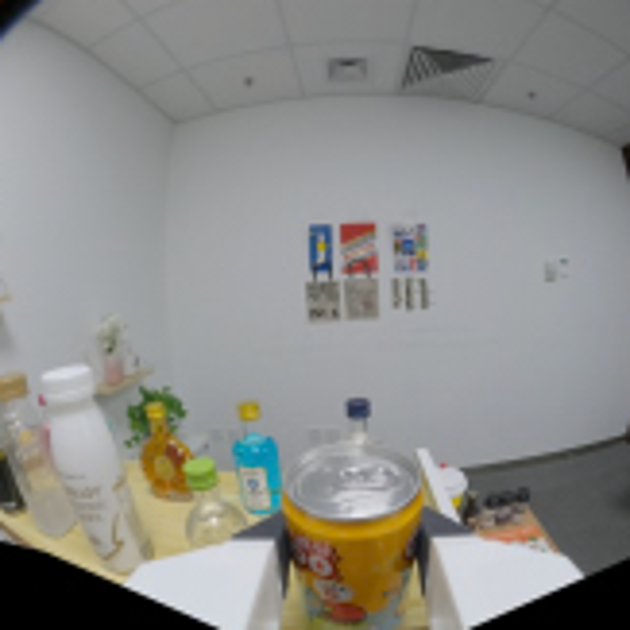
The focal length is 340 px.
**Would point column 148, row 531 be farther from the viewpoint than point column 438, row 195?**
no

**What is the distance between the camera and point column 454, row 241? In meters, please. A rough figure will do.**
approx. 1.8 m

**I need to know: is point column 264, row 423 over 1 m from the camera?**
yes

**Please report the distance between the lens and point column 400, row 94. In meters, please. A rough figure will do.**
approx. 1.8 m

